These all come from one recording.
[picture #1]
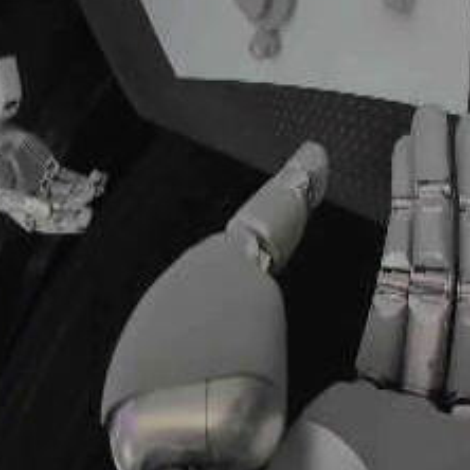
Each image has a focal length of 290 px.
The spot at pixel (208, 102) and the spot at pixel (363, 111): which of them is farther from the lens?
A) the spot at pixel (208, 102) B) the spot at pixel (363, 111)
A
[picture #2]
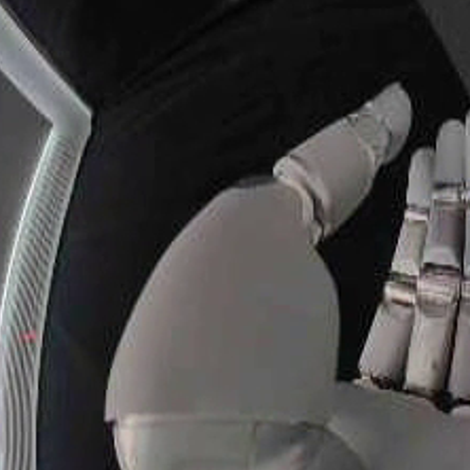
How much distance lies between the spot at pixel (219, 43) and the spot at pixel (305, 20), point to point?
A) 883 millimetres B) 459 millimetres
B
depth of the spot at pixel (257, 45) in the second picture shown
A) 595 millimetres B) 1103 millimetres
B
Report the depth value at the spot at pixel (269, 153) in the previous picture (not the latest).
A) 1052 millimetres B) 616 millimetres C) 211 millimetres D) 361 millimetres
D
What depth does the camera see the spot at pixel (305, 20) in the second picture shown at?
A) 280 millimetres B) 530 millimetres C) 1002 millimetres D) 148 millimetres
C
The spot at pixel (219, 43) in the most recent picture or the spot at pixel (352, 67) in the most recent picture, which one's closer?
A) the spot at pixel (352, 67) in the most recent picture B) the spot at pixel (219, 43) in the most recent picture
A
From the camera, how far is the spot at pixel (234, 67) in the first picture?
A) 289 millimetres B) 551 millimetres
A
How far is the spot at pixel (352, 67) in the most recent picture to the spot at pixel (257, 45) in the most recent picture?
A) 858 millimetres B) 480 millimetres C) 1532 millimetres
B
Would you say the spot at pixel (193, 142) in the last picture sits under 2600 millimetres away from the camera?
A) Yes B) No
A
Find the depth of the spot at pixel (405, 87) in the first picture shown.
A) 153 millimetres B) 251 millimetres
A
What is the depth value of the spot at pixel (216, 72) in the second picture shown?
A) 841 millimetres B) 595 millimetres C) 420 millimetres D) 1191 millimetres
D
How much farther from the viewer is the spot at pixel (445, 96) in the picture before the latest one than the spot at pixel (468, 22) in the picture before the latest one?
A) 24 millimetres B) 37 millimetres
B
